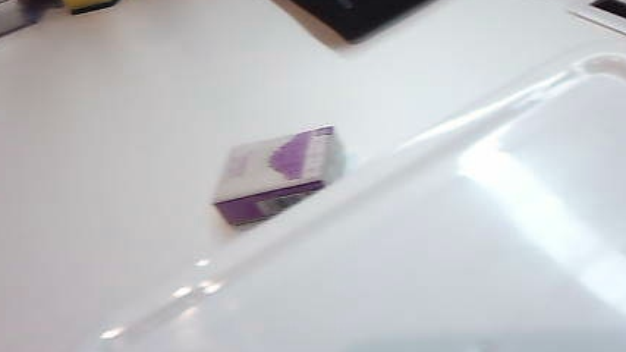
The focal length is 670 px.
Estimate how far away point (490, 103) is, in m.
0.449
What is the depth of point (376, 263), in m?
0.369
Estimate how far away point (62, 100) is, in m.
0.671
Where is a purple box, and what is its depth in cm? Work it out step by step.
Position in the image: (271, 173)
Endpoints: (217, 189), (342, 163)
Apparent span = √((342 - 217)² + (189 - 163)²) = 128 px
Actual span ≈ 8.0 cm
Distance = focal length · actual span / apparent span = 670 · 8.0 / 128 = 41.9 cm
